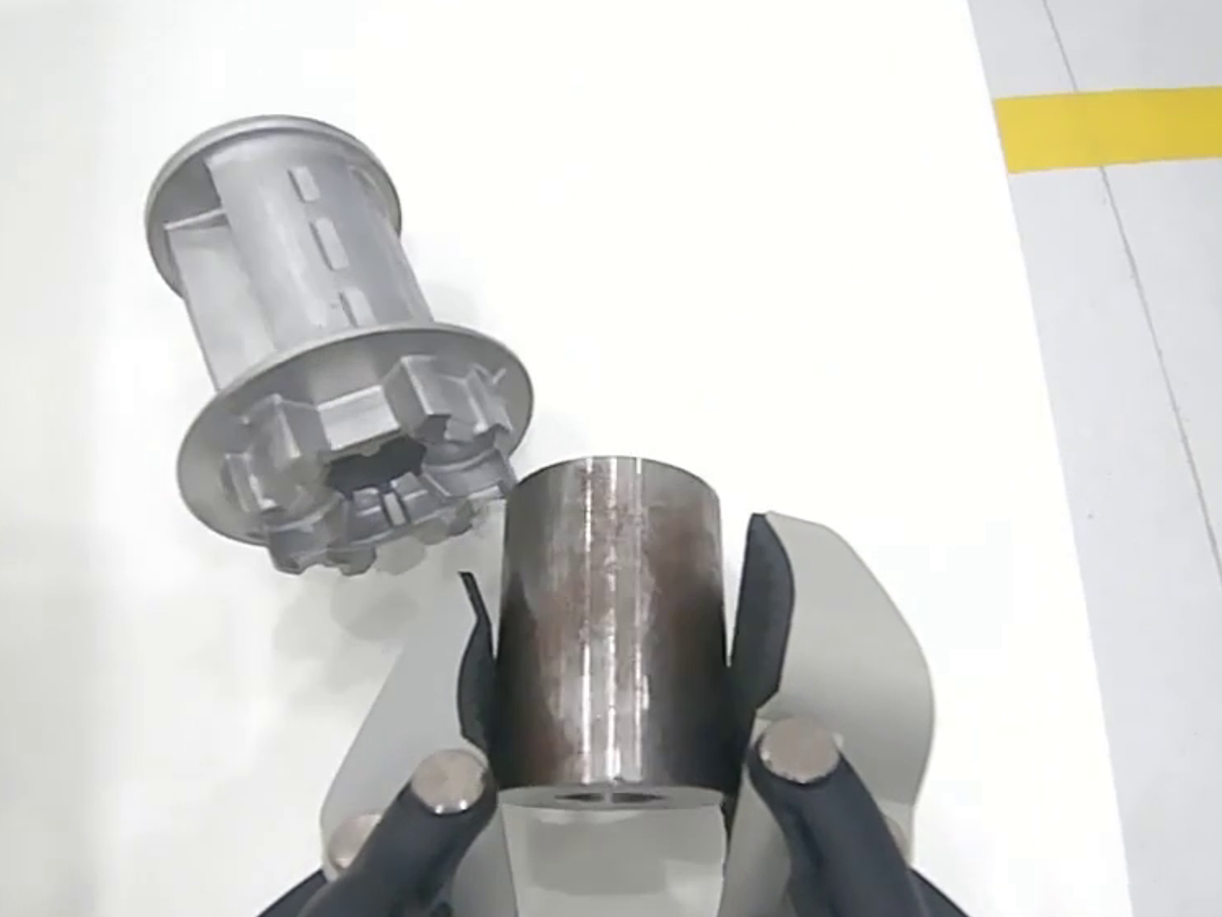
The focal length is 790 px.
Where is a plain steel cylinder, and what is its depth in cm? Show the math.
Location: (614, 614)
Edge pixels: (500, 637), (724, 628)
Size in the image = √((724 - 500)² + (637 - 628)²) = 224 px
Real size ≈ 3.2 cm
Depth = focal length × real size / size in the image = 790 × 3.2 / 224 = 11.3 cm
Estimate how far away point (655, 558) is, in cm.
11.0
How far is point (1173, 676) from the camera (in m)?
0.75
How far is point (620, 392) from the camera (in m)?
0.17
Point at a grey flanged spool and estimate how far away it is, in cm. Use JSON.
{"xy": [361, 421], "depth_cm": 11.3}
